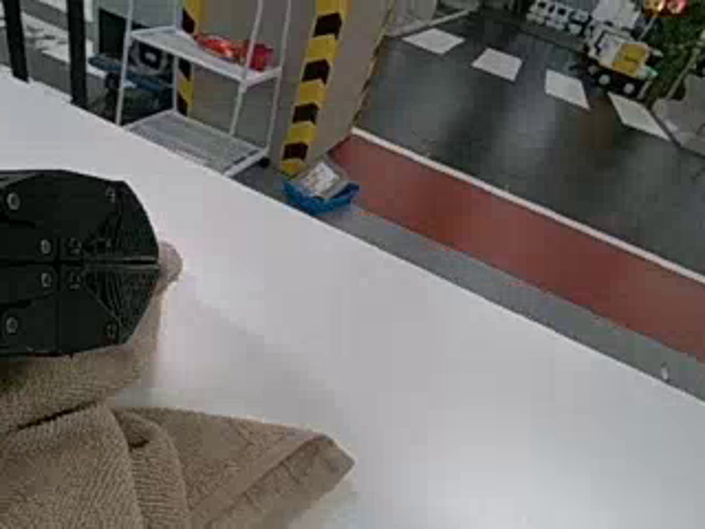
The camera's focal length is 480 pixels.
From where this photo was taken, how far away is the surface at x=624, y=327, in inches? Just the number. 84.6
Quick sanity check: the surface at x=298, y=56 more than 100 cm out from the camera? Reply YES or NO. YES
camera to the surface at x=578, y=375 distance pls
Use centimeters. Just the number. 41.4
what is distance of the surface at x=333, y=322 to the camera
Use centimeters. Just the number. 37.5
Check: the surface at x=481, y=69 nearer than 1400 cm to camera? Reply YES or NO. YES
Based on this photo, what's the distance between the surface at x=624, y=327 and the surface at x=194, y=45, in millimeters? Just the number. 2200
